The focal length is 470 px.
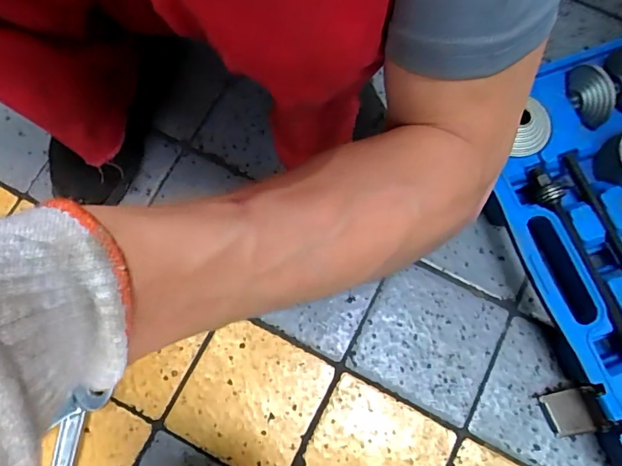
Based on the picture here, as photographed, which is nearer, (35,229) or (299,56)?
(35,229)

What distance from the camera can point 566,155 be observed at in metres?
0.592

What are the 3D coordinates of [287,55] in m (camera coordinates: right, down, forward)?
(-0.011, -0.084, 0.224)

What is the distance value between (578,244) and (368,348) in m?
0.263

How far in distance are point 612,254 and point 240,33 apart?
1.744ft

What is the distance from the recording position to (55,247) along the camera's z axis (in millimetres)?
152

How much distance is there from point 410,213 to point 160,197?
1.453 feet

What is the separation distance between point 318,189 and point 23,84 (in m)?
0.279

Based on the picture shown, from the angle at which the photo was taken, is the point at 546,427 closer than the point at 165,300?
No

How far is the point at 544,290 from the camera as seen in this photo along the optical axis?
0.556 meters

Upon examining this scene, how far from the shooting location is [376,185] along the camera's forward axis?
0.234 m

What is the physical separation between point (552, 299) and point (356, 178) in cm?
42.3

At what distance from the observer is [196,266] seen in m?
0.182

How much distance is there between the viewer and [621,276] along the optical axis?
566 mm

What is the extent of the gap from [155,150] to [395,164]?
465 millimetres

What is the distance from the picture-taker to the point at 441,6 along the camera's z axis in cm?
21.5

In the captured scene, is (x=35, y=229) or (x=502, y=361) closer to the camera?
(x=35, y=229)

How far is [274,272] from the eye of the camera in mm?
200

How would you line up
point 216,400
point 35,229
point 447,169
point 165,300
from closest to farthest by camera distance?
1. point 35,229
2. point 165,300
3. point 447,169
4. point 216,400

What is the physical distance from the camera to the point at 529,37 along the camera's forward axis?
0.764 ft

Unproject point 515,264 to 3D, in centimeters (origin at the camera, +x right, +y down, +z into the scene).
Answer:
(24.2, 3.7, 56.6)

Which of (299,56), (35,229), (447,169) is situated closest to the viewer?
(35,229)

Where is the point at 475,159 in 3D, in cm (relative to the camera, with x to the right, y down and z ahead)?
(9.0, -4.0, 26.3)
